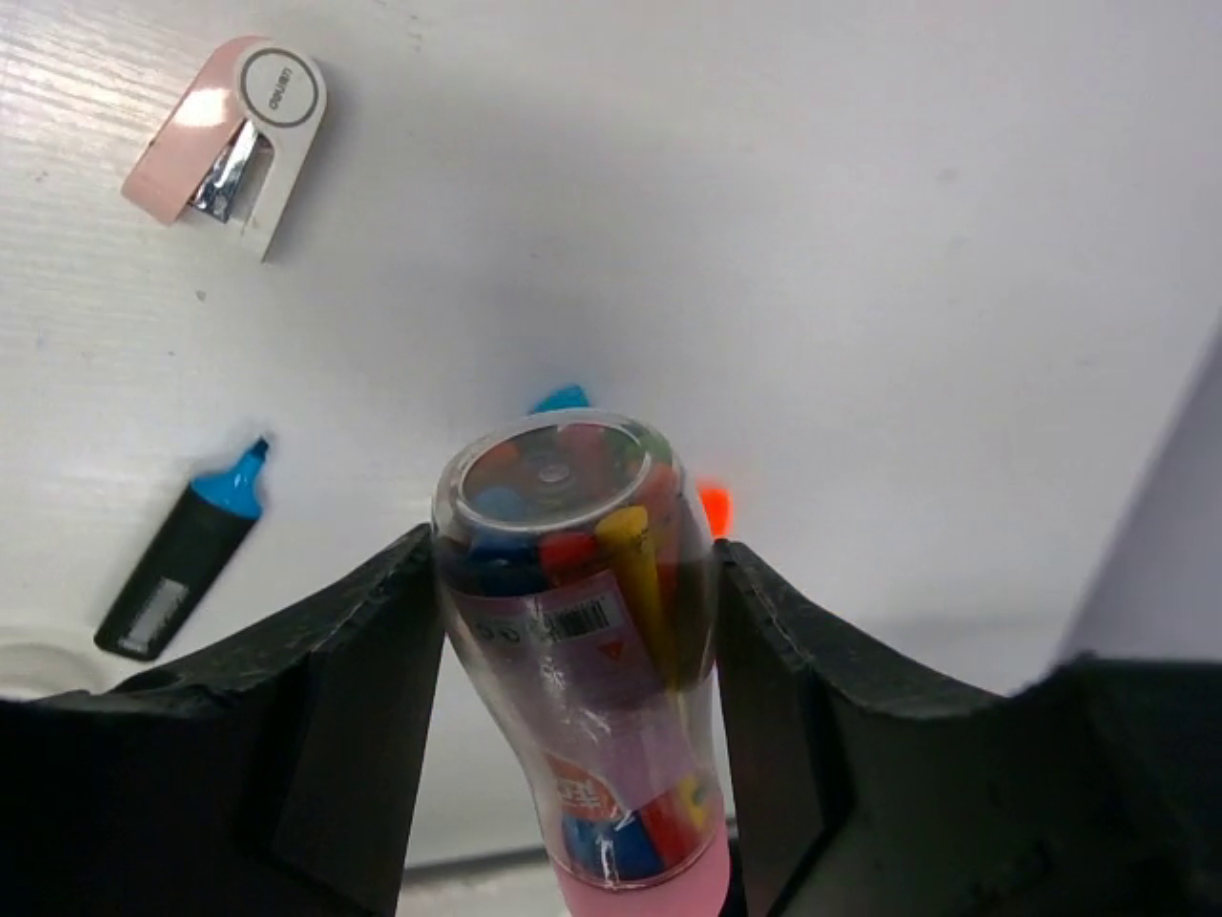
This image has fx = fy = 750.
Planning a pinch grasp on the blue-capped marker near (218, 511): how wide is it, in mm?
Best guess: 25 mm.

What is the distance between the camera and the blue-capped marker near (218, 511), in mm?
Around 266 mm.

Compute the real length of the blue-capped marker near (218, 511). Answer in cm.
close to 9.8 cm

